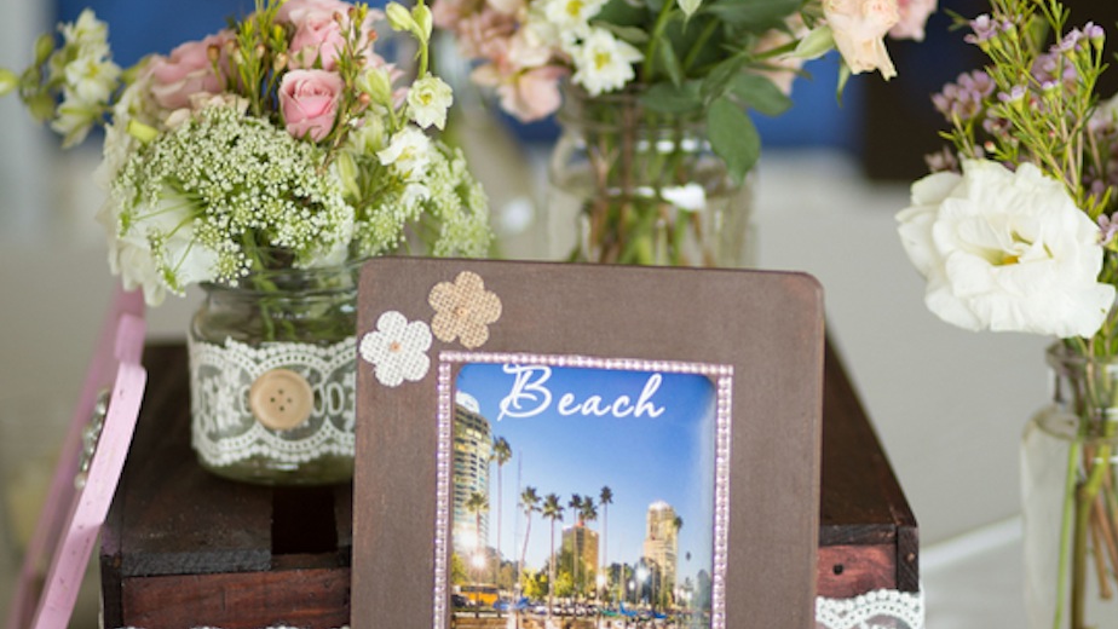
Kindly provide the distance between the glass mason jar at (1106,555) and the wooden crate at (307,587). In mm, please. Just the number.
291
